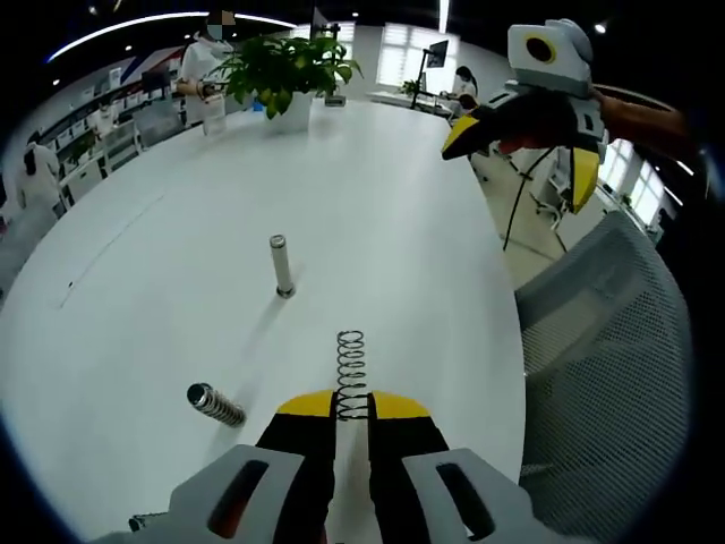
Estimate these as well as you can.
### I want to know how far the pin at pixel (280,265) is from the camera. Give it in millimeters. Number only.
176

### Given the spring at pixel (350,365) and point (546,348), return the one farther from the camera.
point (546,348)

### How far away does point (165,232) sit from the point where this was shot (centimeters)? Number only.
24.5

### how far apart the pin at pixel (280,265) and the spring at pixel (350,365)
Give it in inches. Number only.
3.6

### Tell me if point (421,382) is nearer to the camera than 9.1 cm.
no

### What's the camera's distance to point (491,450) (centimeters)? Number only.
12.4

